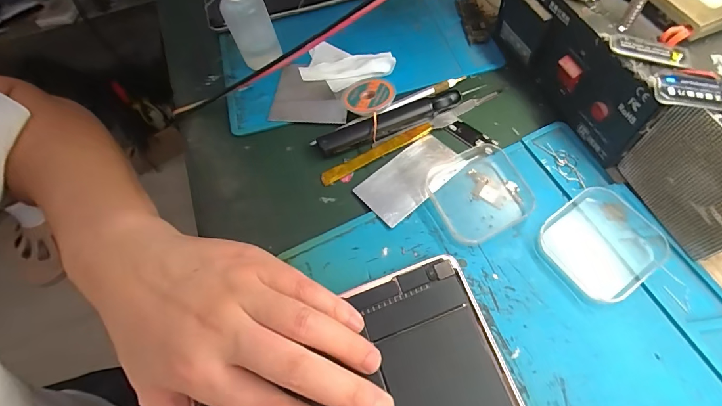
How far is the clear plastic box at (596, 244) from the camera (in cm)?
25.2
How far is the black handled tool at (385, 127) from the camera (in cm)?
30.8
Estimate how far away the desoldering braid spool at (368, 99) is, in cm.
31.6
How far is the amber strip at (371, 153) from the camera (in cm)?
30.0
